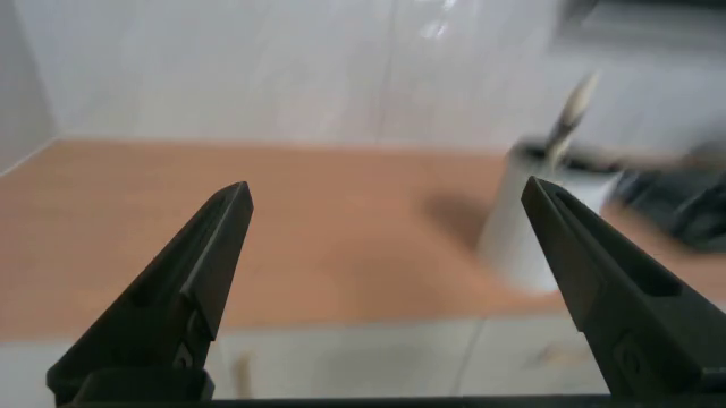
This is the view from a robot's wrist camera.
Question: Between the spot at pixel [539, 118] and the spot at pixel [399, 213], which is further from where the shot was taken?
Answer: the spot at pixel [539, 118]

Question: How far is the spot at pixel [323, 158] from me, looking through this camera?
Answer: 0.896 m

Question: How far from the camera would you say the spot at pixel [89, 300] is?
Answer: 0.458 m

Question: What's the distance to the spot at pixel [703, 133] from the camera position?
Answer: 1.201 m

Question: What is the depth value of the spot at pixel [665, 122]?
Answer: 1.153 m

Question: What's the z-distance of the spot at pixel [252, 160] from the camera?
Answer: 0.846 m

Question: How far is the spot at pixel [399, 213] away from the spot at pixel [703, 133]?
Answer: 1.197 m

